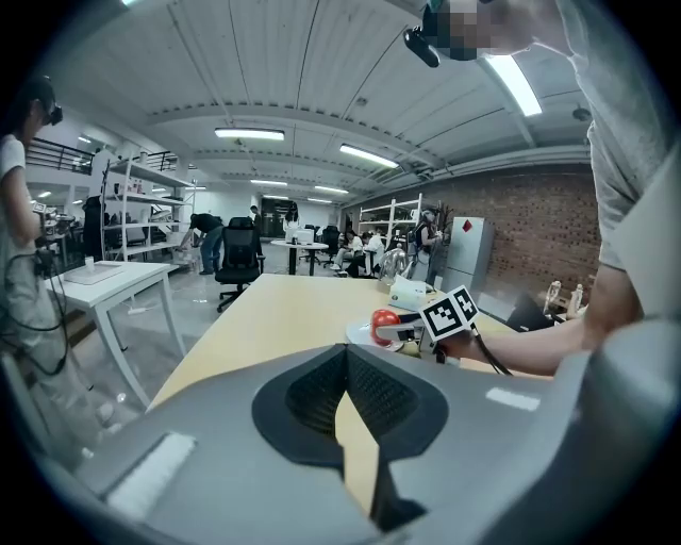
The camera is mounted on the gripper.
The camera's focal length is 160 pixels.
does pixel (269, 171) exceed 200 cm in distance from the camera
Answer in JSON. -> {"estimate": true}
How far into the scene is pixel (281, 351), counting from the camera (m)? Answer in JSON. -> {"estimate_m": 0.308}
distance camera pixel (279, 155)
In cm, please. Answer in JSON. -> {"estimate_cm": 335.5}
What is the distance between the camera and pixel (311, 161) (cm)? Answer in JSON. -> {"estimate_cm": 361.0}
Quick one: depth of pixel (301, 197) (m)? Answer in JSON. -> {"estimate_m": 4.820}
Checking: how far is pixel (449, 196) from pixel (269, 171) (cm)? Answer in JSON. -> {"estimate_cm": 488.9}
